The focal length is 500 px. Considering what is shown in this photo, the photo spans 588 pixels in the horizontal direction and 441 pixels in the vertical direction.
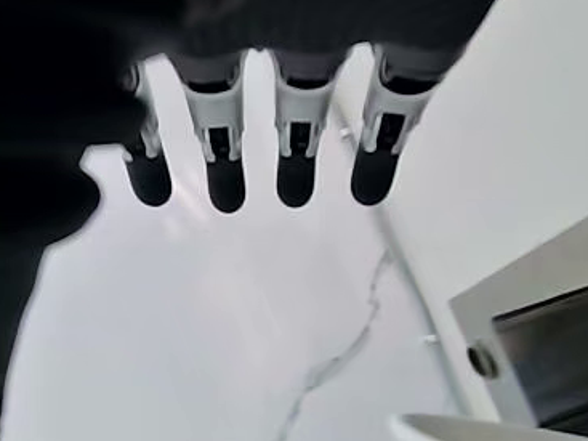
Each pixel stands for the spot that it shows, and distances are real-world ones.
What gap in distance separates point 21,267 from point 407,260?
42.2cm

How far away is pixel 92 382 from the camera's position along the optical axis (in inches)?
17.54

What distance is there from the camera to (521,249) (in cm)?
30.5

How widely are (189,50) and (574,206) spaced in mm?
227

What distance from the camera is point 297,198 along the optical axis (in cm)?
18.7

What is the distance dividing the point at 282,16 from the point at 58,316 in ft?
1.537

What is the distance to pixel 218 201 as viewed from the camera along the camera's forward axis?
0.182 m

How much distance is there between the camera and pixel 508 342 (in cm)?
33.3

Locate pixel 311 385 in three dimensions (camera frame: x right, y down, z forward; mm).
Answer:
(16, 144, 430)

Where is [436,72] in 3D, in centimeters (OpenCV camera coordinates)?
(3.0, -3.1, 11.9)

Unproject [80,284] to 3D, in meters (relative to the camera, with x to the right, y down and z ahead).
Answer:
(-0.210, 0.062, 0.476)

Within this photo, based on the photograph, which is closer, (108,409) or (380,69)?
(380,69)

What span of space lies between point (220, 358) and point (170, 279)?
0.090 meters

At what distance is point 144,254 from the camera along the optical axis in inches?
18.93

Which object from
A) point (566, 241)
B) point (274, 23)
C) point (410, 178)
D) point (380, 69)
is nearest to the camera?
point (274, 23)

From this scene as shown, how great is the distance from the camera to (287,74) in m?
0.137

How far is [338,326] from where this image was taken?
0.445m

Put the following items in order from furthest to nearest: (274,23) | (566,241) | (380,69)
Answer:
(566,241) > (380,69) > (274,23)

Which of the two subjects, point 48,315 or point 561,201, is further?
point 48,315

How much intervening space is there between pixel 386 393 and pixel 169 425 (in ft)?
0.636

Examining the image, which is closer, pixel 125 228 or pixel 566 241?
pixel 566 241

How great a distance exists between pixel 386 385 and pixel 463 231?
148mm

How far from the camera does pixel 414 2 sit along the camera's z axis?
0.264ft
